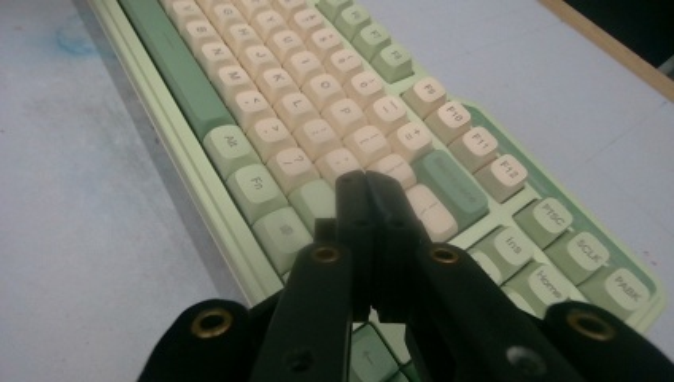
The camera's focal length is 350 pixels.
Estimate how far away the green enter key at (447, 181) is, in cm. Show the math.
True size ≈ 3.6 cm
Opposite edges: (425, 154), (477, 219)
Size in the image = √((477 - 425)² + (219 - 154)²) = 83 px
Depth = focal length · true size / size in the image = 350 · 3.6 / 83 = 15.2 cm
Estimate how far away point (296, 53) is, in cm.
18.5
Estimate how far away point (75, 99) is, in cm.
17.5
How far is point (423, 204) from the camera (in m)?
0.146
